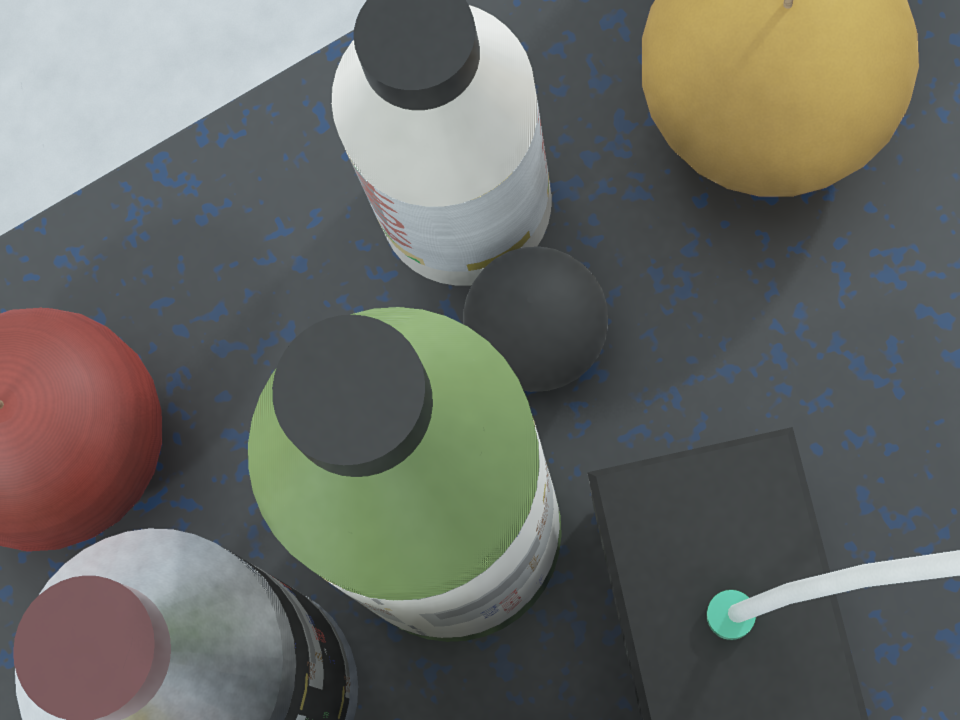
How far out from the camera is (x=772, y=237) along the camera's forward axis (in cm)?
53.3

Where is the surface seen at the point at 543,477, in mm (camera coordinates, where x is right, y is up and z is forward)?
(15, -29, 421)

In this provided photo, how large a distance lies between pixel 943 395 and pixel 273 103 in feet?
0.750

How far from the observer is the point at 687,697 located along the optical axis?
0.443 metres

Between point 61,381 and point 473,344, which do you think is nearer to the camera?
point 473,344

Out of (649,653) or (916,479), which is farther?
(916,479)

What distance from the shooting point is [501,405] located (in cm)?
38.0

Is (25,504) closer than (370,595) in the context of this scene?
No

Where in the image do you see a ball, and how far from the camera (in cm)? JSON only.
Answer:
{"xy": [539, 315], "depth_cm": 49.0}

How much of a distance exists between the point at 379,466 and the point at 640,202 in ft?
0.732

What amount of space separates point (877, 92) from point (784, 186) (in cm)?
3.8

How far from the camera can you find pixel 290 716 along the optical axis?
1.382 feet

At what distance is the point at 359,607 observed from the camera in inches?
20.35

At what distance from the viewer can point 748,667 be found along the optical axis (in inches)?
17.47

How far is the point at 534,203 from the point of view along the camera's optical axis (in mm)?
505

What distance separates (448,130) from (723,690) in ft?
0.521

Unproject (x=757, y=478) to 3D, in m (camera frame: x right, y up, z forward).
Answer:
(0.073, -0.031, 0.455)

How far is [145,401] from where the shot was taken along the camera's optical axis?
495mm
